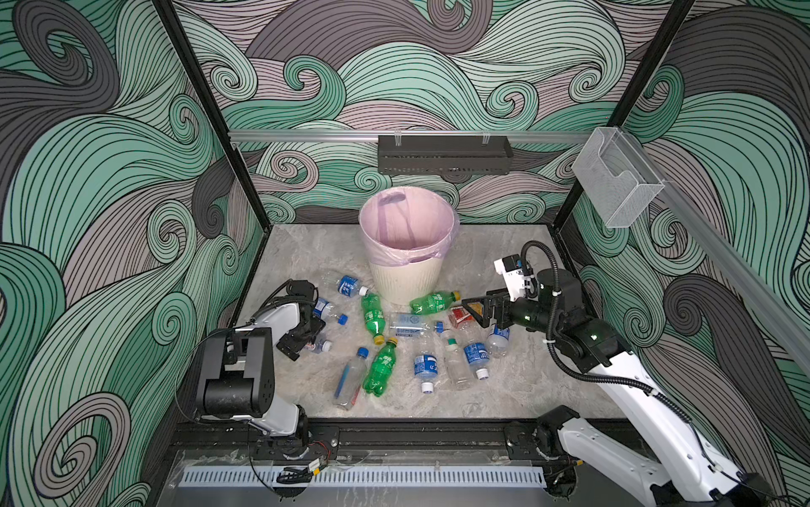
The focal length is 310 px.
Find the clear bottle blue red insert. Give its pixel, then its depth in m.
(348, 387), 0.835 m
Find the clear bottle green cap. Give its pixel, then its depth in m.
(458, 371), 0.869 m
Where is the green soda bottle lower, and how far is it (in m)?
(382, 366), 0.816 m
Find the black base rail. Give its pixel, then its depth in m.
(193, 440), 0.772 m
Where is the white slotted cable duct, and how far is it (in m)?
(249, 476), 0.711 m
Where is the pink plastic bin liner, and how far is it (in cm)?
(399, 225), 102.3 cm
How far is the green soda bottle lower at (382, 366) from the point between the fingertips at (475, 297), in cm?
31.4
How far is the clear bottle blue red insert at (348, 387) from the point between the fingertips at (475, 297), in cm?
42.8
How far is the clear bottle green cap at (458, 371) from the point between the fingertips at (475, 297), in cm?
27.9
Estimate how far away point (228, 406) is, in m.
0.443
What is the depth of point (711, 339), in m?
0.670
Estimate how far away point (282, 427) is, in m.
0.596
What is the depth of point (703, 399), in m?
0.685
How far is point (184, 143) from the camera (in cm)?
81.0
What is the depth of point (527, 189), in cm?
116.3
